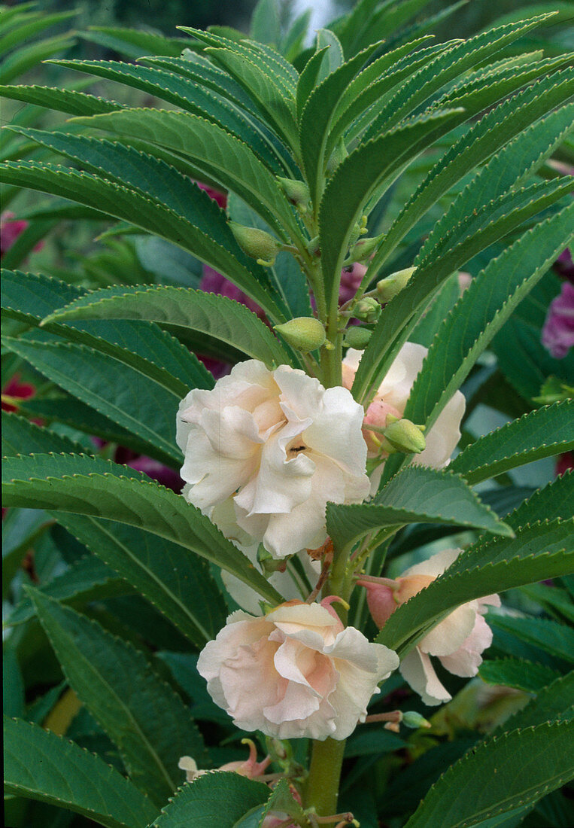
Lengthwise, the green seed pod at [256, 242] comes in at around 0.014 m.
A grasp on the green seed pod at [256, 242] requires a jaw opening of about 0.007 m.
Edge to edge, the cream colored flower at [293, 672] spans 0.042 m.
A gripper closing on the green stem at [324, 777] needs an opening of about 0.008 m.
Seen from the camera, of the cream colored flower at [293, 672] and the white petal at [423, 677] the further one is the white petal.
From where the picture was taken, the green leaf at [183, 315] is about 0.259 m away.
